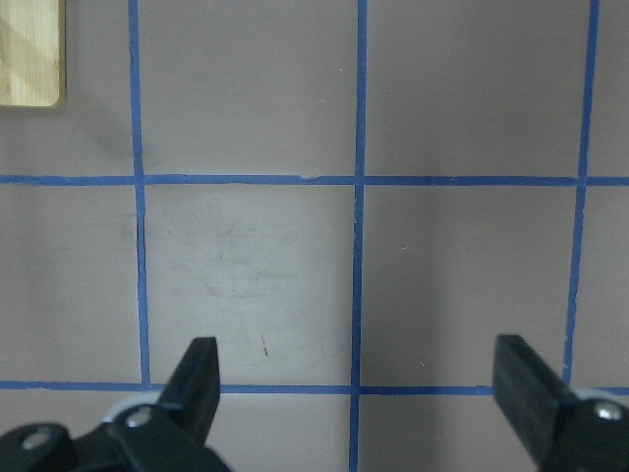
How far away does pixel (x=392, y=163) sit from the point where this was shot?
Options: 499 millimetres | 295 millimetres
499 millimetres
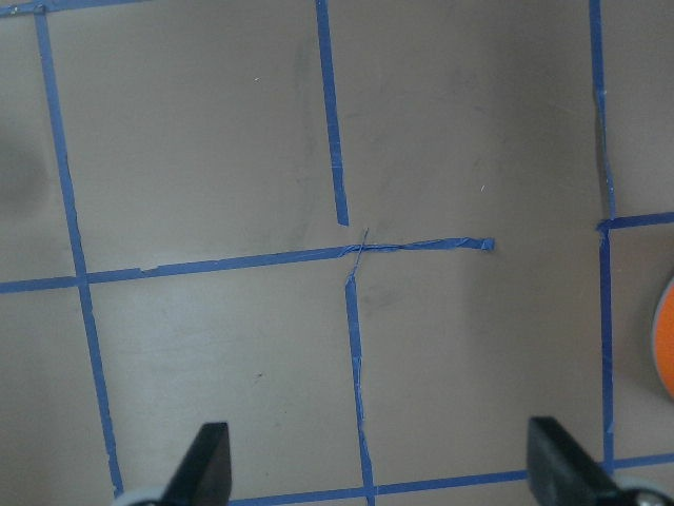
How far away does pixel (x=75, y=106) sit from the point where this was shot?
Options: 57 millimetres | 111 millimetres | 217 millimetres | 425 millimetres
425 millimetres
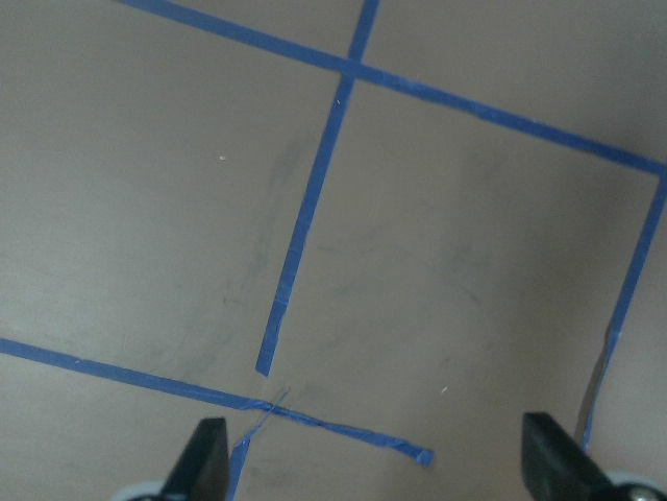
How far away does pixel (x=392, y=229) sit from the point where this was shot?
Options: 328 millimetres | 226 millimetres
328 millimetres
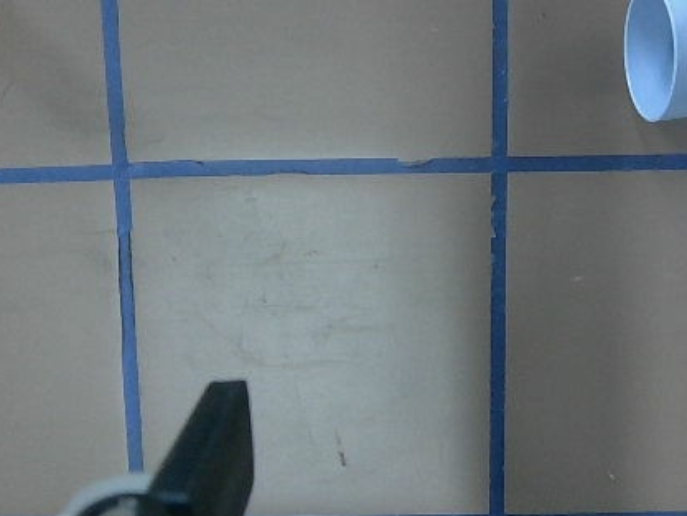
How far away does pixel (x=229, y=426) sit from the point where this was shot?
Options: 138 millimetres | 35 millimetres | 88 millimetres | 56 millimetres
138 millimetres
